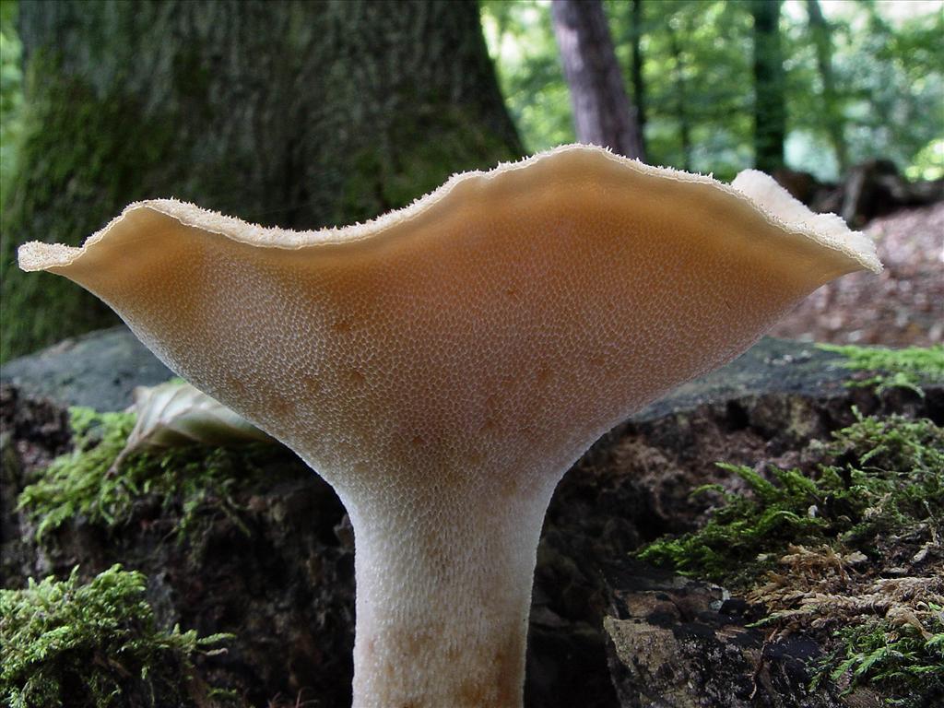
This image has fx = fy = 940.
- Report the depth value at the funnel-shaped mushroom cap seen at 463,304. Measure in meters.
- It's 0.09 m away.
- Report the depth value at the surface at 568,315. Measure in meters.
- It's 0.10 m away.
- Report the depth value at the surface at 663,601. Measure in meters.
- It's 0.12 m away.
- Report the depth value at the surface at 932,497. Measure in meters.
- It's 0.12 m away.
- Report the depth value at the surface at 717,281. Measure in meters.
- It's 0.10 m away.
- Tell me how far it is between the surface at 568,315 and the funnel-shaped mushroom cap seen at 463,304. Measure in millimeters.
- Approximately 12 mm.
